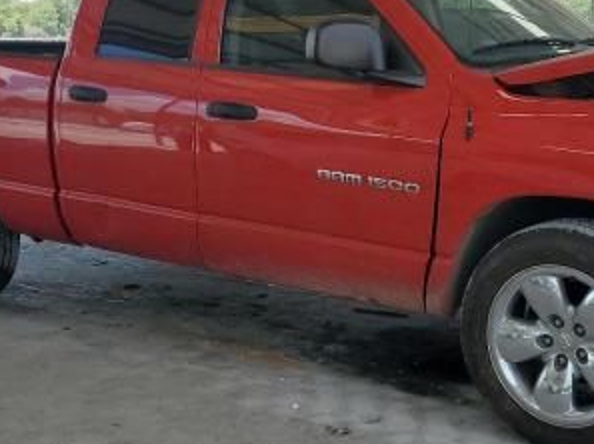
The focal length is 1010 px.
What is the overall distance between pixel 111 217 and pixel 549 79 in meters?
2.22

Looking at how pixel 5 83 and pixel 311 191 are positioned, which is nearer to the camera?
pixel 311 191

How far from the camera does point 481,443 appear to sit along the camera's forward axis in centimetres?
360

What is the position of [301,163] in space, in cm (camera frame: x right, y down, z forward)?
(2, -23, 398)

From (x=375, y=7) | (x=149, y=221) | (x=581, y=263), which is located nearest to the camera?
(x=581, y=263)

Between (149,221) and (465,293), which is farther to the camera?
(149,221)

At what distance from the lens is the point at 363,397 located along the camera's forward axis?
4.11 metres

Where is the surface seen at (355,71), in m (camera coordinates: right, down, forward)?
(0.21, -0.56, 3.72)

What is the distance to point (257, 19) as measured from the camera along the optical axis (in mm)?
4275

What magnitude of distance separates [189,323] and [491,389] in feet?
6.76

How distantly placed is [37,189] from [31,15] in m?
31.3

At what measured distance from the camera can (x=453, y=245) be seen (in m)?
3.65

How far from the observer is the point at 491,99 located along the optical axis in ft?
11.6

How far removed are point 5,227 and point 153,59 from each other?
1.44m

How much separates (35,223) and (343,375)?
1.76m

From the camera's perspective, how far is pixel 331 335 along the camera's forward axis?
16.2 ft

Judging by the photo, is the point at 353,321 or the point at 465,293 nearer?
the point at 465,293

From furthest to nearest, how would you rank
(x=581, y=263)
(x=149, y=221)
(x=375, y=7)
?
(x=149, y=221) > (x=375, y=7) > (x=581, y=263)

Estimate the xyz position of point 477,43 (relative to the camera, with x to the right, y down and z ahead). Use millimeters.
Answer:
(696, -695, 3863)

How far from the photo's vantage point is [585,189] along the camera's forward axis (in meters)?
3.29

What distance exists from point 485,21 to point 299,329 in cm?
183

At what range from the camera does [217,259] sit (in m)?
4.41

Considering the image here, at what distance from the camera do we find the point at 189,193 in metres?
4.39
